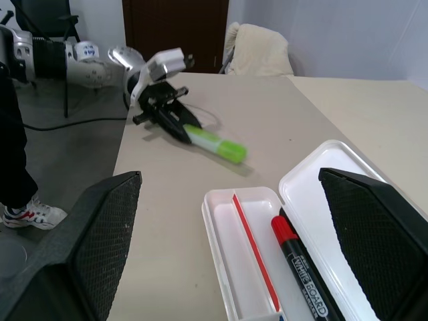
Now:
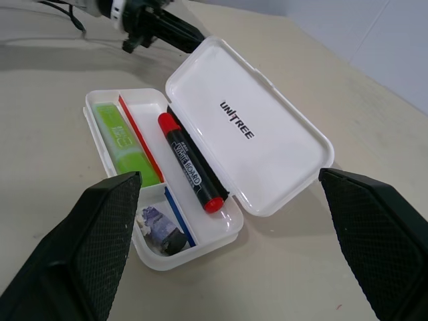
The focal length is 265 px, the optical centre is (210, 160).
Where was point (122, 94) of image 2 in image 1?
[236, 192]
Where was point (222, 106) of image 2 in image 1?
hidden
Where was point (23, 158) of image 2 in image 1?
[149, 259]
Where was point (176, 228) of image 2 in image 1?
out of view
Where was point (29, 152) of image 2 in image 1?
[155, 253]
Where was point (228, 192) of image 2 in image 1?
out of view
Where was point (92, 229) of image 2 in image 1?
on the gripper
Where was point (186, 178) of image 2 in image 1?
[302, 303]
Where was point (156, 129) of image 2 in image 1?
[269, 235]
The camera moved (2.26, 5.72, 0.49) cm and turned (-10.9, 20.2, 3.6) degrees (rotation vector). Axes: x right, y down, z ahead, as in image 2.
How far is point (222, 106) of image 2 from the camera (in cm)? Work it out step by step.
In image 1: hidden, so can't triangulate
Estimated depth ≈ 28.2 cm
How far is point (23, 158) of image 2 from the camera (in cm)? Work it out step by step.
In image 1: (149, 259)
Lens distortion: small
With the camera's turn undone = (149, 259) rotated by (10.9, -20.2, -3.6) degrees = (50, 222)
Parallax in y = 222 − 158 = 64 px
Pixels from centre = 222 − 160 = 62 px
Depth = (focal length × move down − pixels from centre × move ahead) / parallax = (265 × 5.72 − 62 × 0.49) / 64 = (1515.8 − 30.38) / 64 = 1485.42 / 64 = 23.2 cm
